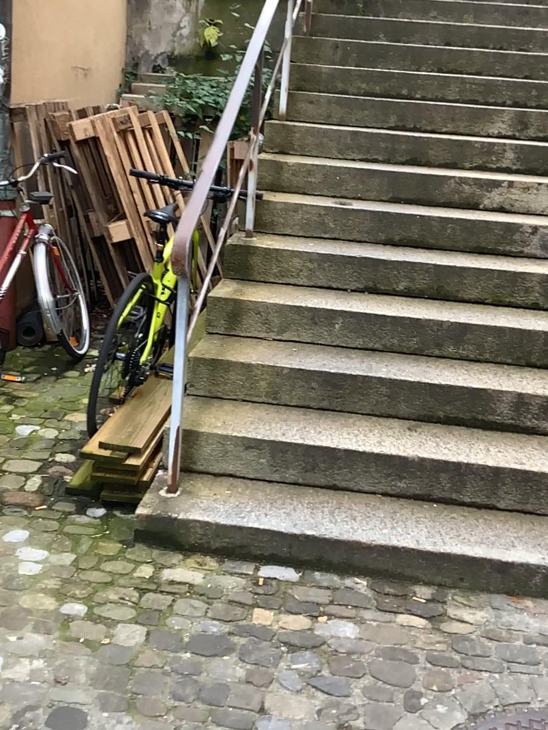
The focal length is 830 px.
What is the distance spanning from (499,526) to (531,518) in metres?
0.13

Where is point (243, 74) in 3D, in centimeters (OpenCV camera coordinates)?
(-13, -124, 345)

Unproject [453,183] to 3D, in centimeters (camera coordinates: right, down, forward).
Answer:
(93, -94, 420)

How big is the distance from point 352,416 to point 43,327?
1.91 meters

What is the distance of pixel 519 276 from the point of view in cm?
363

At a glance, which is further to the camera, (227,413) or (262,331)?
(262,331)

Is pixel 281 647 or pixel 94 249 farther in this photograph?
pixel 94 249

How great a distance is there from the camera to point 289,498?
290 cm

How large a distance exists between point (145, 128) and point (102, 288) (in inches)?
37.0

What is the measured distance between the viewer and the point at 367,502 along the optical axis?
114 inches

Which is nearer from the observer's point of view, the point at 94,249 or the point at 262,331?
the point at 262,331

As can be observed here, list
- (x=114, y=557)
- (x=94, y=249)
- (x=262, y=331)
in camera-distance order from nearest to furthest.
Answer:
(x=114, y=557) → (x=262, y=331) → (x=94, y=249)

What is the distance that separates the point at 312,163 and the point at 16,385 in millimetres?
1852

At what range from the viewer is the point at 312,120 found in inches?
182

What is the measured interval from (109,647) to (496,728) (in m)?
1.01

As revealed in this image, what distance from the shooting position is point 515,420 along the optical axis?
123 inches

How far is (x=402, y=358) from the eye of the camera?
3.35 meters

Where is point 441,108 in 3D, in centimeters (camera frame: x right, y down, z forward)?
(98, -149, 471)

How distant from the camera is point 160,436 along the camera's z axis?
2933 mm

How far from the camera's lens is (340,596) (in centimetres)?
256

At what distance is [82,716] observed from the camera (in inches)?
80.8

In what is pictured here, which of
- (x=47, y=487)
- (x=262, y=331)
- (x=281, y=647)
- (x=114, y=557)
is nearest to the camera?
(x=281, y=647)

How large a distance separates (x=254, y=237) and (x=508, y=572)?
192 centimetres
